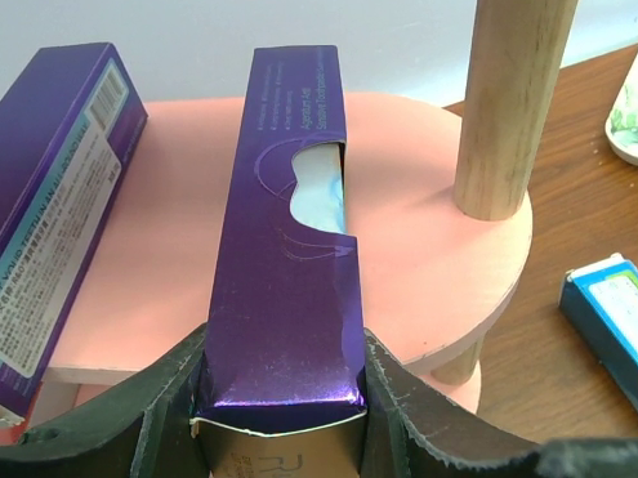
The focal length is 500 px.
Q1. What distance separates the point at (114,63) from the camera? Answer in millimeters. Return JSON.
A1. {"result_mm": 265}

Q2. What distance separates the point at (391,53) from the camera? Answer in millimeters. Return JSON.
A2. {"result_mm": 564}

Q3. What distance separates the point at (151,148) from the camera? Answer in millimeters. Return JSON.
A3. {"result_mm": 279}

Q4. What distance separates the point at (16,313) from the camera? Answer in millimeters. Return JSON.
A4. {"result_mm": 178}

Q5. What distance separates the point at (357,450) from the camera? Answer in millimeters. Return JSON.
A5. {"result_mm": 116}

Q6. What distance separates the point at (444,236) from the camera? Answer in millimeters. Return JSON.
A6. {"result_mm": 212}

